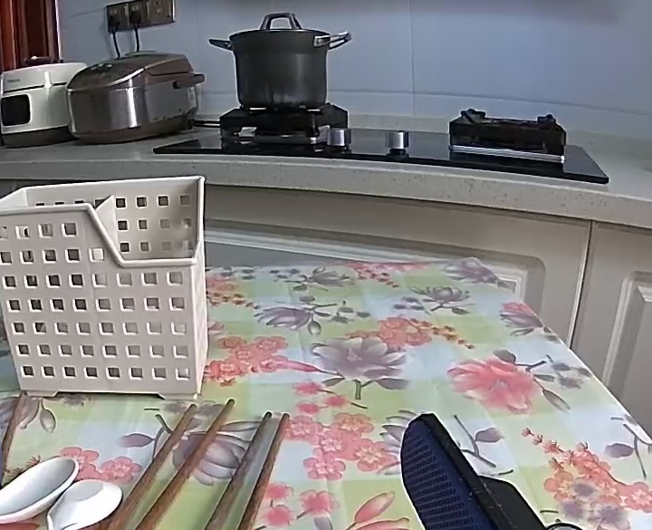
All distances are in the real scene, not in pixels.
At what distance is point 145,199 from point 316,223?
0.48m

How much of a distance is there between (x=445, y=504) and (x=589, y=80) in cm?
131.6

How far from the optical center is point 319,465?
12.94 inches

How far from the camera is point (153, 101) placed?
1250mm

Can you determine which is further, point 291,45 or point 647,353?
point 291,45

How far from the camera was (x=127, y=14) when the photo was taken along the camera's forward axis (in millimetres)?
1511

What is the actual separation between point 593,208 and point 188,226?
0.55 metres

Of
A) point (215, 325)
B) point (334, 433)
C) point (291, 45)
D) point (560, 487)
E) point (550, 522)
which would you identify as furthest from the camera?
point (291, 45)

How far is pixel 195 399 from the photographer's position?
39.2cm

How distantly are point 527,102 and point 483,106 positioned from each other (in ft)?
0.36

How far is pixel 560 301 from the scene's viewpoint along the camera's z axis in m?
0.78

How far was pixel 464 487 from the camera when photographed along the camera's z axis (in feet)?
0.30

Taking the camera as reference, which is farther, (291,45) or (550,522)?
(291,45)

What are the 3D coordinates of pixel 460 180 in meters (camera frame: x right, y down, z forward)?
(0.189, -0.115, 0.756)

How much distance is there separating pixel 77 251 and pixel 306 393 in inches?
7.61

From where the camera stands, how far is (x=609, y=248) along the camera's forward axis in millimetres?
726

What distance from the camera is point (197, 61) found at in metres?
1.49

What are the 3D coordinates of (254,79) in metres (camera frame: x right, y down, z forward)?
(-0.133, -0.372, 1.073)

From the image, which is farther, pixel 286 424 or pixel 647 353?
pixel 647 353

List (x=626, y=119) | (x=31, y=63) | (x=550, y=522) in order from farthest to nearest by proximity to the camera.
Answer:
(x=31, y=63)
(x=626, y=119)
(x=550, y=522)

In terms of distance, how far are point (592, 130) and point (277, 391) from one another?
1.12m

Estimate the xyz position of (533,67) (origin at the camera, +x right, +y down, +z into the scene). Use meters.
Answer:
(0.507, -0.454, 1.200)

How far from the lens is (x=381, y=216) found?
83.6cm
